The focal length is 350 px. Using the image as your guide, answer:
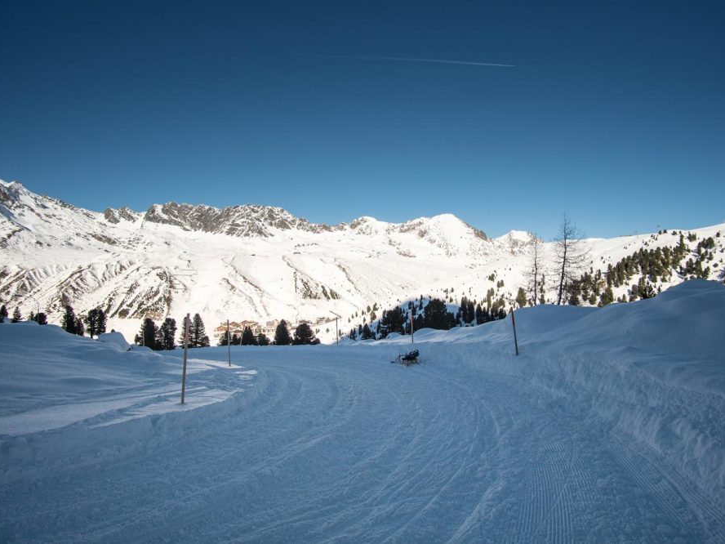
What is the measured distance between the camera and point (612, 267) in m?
49.5

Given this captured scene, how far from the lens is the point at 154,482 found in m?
5.67

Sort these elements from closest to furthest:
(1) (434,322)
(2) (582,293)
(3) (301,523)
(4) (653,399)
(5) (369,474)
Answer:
(3) (301,523), (5) (369,474), (4) (653,399), (2) (582,293), (1) (434,322)

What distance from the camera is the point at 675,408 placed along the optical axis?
690cm

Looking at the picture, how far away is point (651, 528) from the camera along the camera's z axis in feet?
14.1

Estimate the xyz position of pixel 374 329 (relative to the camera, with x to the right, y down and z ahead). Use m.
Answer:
(2.88, 12.96, 78.00)

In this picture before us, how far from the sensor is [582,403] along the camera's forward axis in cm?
940

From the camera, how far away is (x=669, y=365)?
824 cm

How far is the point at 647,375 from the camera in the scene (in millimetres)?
8380

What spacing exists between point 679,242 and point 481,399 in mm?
58525

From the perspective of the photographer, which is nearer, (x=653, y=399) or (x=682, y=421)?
(x=682, y=421)

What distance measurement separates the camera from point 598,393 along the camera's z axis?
9.33 metres

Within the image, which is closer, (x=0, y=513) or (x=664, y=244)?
(x=0, y=513)

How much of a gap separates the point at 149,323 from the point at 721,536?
78.5 m

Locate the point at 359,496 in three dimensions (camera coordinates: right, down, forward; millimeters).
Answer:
(-27, 3337, 5191)

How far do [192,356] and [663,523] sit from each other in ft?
107

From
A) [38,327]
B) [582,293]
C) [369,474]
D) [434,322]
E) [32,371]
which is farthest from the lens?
[434,322]

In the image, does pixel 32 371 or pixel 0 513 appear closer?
pixel 0 513

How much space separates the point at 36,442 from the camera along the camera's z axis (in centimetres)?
637

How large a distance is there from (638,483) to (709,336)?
24.7 ft

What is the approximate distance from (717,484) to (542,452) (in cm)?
245

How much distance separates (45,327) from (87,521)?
56.6ft

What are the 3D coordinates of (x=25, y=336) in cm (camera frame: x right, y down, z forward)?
(-1447, 282, 1576)
